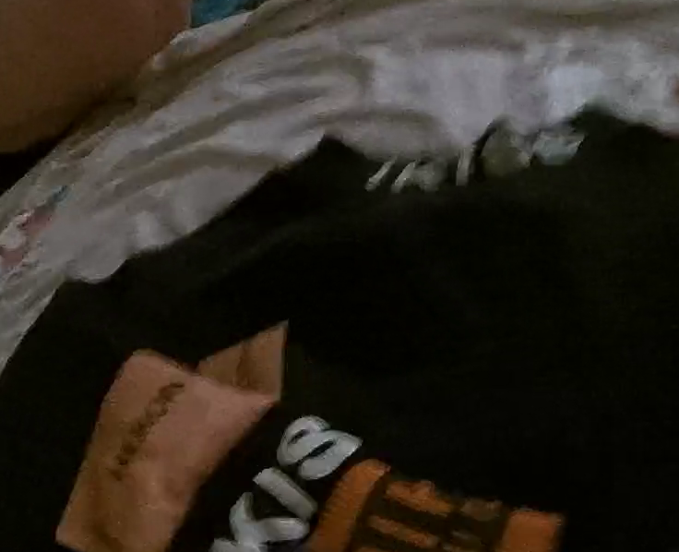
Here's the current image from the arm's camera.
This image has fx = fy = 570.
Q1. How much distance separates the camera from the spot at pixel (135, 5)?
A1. approximately 22.2 in

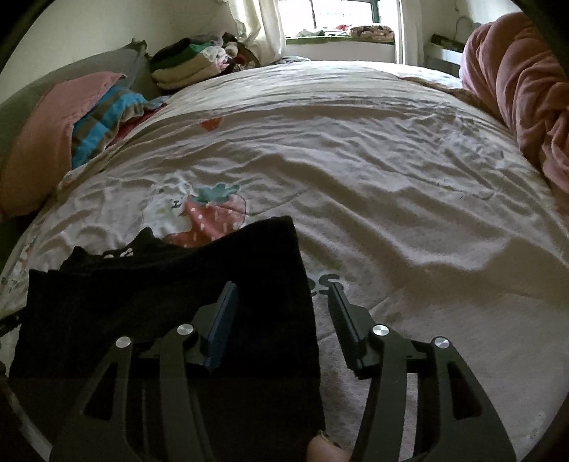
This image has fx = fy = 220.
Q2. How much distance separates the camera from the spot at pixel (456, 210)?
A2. approximately 5.8 in

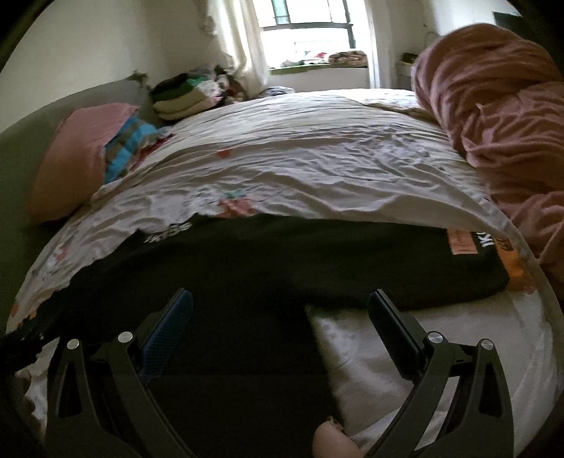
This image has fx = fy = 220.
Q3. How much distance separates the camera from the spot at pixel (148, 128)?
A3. approximately 31.6 in

